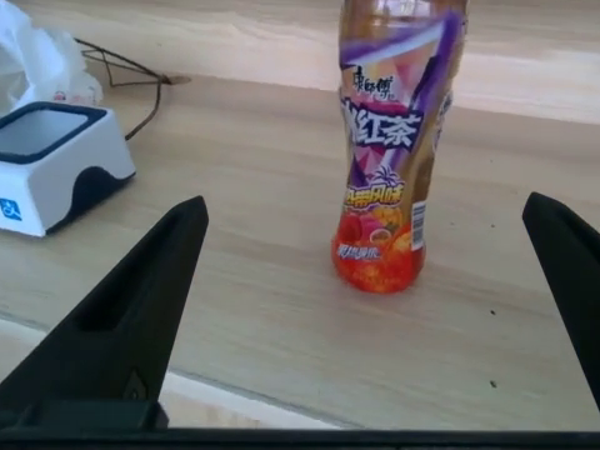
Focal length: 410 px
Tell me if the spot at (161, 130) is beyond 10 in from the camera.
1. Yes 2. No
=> 1
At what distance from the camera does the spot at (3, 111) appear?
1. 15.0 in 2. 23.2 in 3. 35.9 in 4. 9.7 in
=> 2
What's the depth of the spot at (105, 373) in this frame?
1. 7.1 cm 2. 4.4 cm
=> 1
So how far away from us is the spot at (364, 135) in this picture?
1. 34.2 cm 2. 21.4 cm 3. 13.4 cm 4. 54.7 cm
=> 2
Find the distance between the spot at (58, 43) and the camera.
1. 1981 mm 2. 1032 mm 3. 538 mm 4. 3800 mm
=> 3
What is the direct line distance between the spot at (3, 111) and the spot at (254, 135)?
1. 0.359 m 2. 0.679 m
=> 1
